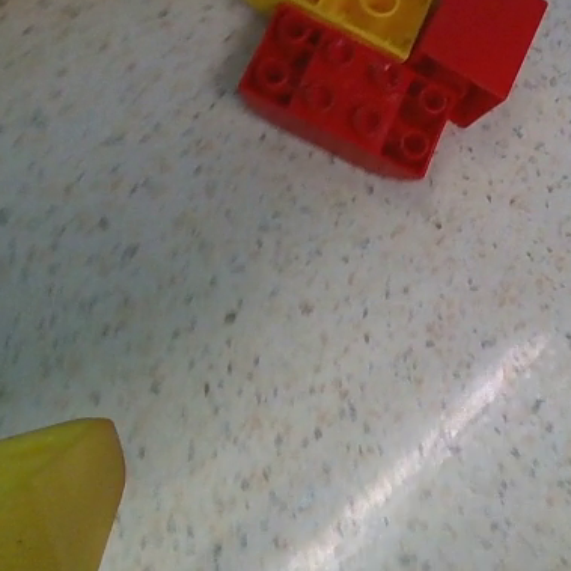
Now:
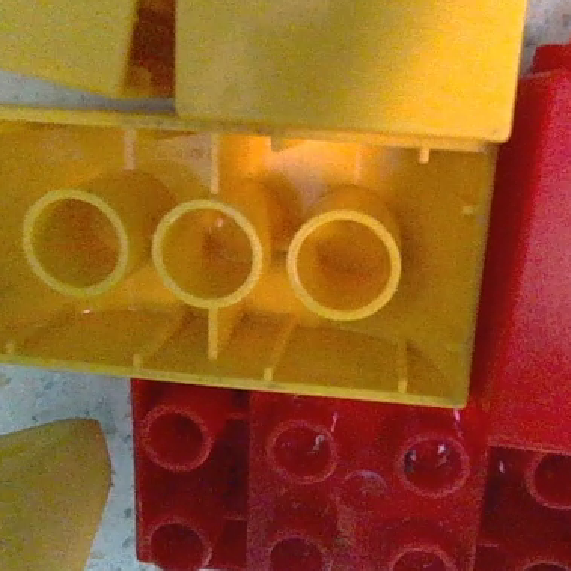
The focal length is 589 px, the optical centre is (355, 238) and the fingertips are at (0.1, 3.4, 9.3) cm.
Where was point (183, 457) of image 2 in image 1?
[291, 37]
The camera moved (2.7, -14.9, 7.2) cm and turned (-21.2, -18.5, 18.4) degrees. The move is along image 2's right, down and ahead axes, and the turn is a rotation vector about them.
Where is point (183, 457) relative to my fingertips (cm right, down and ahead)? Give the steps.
Same point in image 1: (291, 37)
Lens distortion: small
With the camera's turn undone = (291, 37) rotated by (21.2, 18.5, -18.4) degrees = (374, -246)
Disparity in y = -246 − 457 = -703 px
Pixels from centre = -246 − 238 = -484 px
Depth = (focal length × move down − pixels from centre × move ahead) ÷ disparity = (589 × (-14.9) − (-484) × 7.2) ÷ (-703) = (-8776.1 − (-3484.8)) ÷ (-703) = -5291.3 ÷ (-703) = 7.5 cm
Right of the camera = (x − centre x) × depth ÷ focal length = (183 − 355) × 7.5 ÷ 589 = -2.2 cm
Down from the camera = (y − centre y) × depth ÷ focal length = (457 − 238) × 7.5 ÷ 589 = 2.8 cm
From the fingertips = (right, down, depth) − fingertips = (-2.2, 2.8, 7.5) − (0.1, 3.4, 9.3) = (-2.3, -0.6, -1.8) cm
Between the fingers? maybe
